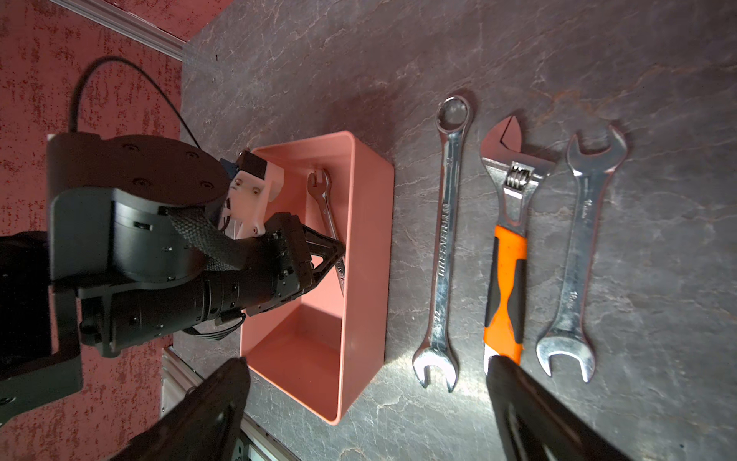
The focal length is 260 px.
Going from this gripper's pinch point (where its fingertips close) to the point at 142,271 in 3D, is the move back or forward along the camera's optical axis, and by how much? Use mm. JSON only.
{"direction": "forward", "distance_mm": 48}

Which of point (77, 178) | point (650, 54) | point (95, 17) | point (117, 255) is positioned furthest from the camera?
point (95, 17)

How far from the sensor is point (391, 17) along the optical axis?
11.60 inches

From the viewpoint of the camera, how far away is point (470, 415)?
23.7 centimetres

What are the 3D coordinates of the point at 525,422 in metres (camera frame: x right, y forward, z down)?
(0.047, 0.075, 0.054)

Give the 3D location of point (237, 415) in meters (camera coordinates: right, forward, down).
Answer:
(-0.045, 0.093, 0.063)

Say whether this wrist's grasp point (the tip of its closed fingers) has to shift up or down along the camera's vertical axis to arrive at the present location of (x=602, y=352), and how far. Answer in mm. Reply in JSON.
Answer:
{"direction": "down", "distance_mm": 34}

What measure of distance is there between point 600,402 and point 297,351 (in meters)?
0.291

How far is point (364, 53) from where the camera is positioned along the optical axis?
31.6 centimetres

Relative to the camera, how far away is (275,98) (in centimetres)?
41.9

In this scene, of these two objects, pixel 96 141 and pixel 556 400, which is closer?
pixel 556 400

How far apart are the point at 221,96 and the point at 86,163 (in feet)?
1.595

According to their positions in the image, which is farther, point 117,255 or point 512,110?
point 512,110

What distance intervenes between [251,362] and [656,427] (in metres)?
0.347

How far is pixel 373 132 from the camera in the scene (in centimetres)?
30.6

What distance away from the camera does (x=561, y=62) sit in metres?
0.203

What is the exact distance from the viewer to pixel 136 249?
0.135 meters

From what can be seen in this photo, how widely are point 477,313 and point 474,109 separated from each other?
175 millimetres

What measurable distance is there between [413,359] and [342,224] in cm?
16.4

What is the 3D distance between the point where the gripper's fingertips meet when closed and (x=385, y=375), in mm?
223

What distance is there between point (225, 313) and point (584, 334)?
27.4cm

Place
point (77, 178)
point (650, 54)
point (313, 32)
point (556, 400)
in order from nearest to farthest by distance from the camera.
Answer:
point (556, 400) → point (77, 178) → point (650, 54) → point (313, 32)

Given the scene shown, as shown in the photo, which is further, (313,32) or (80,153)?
(313,32)

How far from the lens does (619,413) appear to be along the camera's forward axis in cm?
18.1

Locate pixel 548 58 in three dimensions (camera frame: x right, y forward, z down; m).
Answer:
(0.149, 0.208, -0.126)

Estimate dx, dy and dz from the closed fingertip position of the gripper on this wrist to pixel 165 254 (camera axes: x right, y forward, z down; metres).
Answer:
(-0.109, 0.046, -0.037)

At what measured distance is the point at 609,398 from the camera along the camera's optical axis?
18.4 cm
